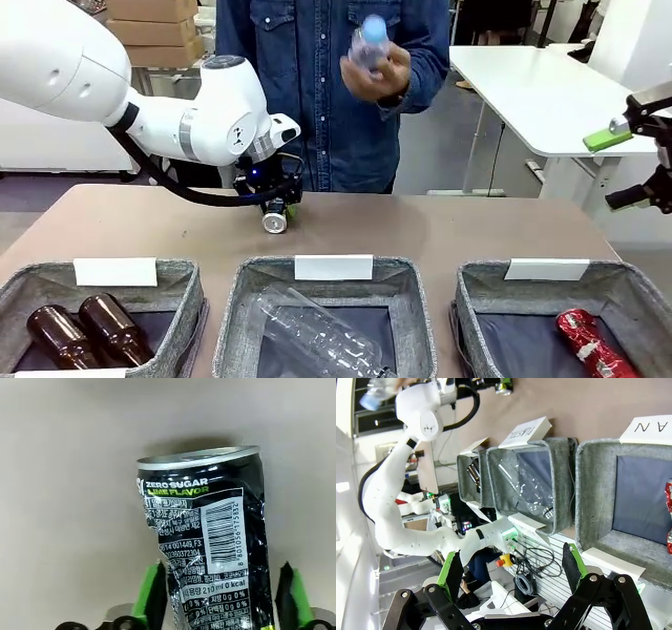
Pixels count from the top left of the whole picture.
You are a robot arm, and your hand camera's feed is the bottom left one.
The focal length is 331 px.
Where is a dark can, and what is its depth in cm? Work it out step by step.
Pixel: (211, 573)
Edge pixels: (167, 579), (267, 565)
Apparent span = √((267 - 167)² + (579 - 565)²) = 101 px
Actual span ≈ 4.2 cm
Distance from the camera = focal length · actual span / apparent span = 331 · 4.2 / 101 = 13.8 cm
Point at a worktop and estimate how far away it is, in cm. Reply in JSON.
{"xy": [15, 510], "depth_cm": 15.9}
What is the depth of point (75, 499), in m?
0.161
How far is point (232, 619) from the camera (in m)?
0.132
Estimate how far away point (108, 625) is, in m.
0.106
